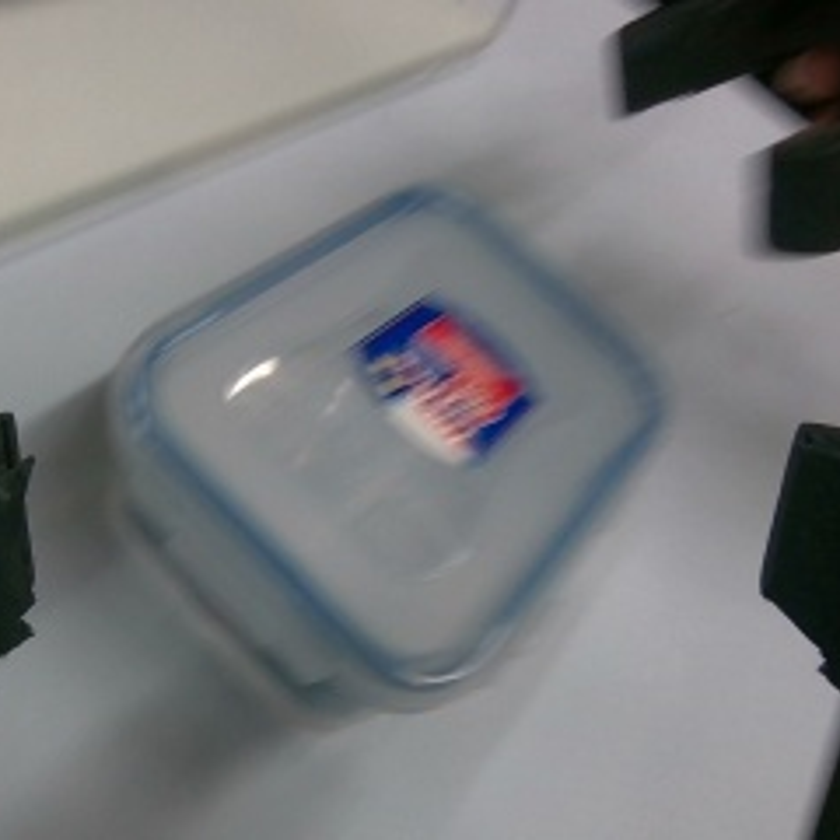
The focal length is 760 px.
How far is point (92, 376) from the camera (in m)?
0.199
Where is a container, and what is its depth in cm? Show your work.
Pixel: (383, 414)
Endpoints: (224, 287), (536, 599)
Size in the image = sqrt((536 - 224)**2 + (599 - 287)**2) = 441 px
Actual size ~ 9.0 cm
Depth = focal length * actual size / size in the image = 760 * 9.0 / 441 = 15.5 cm
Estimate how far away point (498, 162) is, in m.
0.317
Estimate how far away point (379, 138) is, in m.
0.297
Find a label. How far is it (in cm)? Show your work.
Pixel: (453, 390)
Endpoints: (386, 326), (500, 440)
Size in the image = sqrt((500 - 386)**2 + (440 - 326)**2) = 161 px
Actual size ~ 3.5 cm
Depth = focal length * actual size / size in the image = 760 * 3.5 / 161 = 16.5 cm
